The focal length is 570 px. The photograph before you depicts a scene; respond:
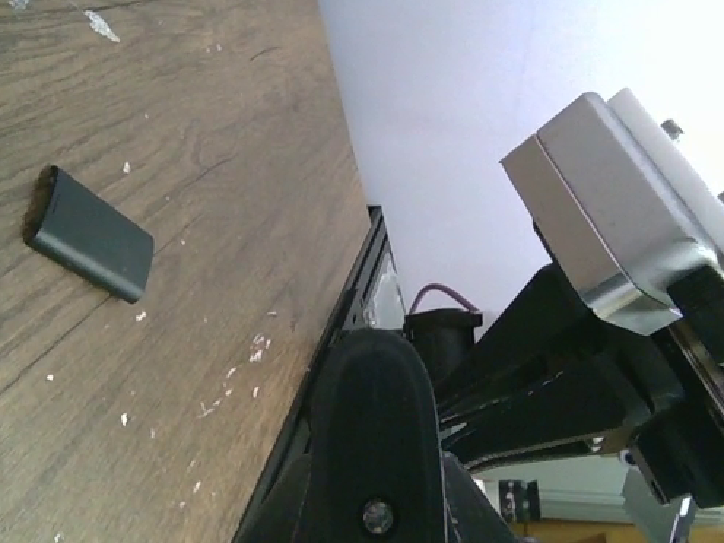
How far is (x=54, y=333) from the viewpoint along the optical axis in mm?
240

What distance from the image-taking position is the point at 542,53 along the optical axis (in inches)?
27.01

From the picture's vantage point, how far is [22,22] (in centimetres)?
24.4

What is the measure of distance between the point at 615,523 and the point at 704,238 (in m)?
4.032

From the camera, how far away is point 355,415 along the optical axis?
64 mm

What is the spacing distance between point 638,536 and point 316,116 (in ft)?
12.496

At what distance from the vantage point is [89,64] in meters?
0.281

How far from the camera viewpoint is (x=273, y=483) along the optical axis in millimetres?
412

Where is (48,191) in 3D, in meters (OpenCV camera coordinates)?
(-0.134, -0.034, 0.245)

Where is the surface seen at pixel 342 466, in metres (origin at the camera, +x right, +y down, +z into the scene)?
(-0.002, 0.022, 0.064)

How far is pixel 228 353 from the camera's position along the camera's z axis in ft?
1.229

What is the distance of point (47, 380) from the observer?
234 mm

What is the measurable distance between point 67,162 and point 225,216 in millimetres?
139

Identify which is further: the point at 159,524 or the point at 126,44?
the point at 126,44

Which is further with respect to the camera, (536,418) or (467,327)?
(467,327)

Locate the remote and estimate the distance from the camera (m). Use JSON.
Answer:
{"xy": [95, 237], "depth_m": 0.259}

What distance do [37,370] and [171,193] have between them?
13.8 centimetres

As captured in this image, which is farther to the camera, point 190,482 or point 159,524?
point 190,482
